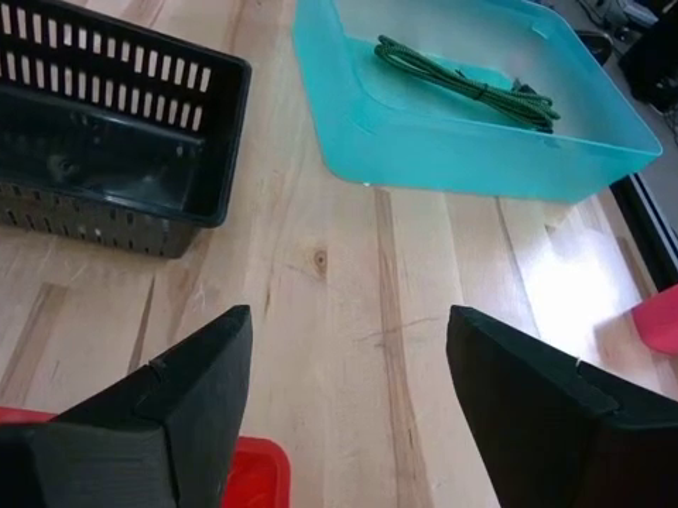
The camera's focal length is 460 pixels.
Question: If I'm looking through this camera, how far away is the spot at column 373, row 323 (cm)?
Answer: 24.9

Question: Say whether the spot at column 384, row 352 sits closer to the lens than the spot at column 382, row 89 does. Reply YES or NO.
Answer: YES.

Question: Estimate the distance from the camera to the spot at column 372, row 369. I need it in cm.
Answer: 23.3

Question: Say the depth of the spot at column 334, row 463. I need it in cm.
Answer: 20.0

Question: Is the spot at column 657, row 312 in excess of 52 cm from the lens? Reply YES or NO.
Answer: NO.

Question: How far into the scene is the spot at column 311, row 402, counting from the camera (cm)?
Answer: 21.1

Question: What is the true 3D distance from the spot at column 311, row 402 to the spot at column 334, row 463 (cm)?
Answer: 2.8

